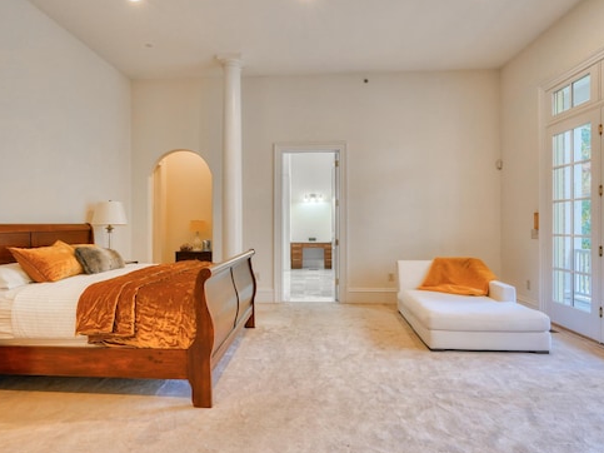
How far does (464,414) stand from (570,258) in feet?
8.82

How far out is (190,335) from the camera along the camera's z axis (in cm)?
240

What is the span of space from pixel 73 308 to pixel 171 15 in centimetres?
300

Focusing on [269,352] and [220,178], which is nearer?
[269,352]

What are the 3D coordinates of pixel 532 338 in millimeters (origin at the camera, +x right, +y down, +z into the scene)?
(2001, 970, 3366)

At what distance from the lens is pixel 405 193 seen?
5413 millimetres

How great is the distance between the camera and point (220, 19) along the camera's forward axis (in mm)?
3826

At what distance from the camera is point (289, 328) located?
409 cm

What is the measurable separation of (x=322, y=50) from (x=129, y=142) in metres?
3.04

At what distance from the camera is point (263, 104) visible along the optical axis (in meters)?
5.40

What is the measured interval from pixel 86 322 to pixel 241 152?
3.47 metres

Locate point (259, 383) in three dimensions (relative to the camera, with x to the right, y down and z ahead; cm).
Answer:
(-31, 111, 269)

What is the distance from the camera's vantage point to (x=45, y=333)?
2.44m

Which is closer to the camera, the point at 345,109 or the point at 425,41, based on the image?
the point at 425,41

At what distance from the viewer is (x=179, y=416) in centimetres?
224

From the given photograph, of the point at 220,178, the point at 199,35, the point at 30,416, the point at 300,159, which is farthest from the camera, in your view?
the point at 300,159

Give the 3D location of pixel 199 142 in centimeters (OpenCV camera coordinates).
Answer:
(-150, -124, 536)

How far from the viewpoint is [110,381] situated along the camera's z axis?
108 inches

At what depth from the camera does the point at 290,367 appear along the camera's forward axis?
2990mm

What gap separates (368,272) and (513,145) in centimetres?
256

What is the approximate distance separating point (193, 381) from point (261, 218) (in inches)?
129

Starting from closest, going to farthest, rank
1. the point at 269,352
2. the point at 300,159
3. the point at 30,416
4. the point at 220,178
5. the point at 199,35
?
the point at 30,416 → the point at 269,352 → the point at 199,35 → the point at 220,178 → the point at 300,159

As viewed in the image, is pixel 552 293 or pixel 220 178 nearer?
pixel 552 293
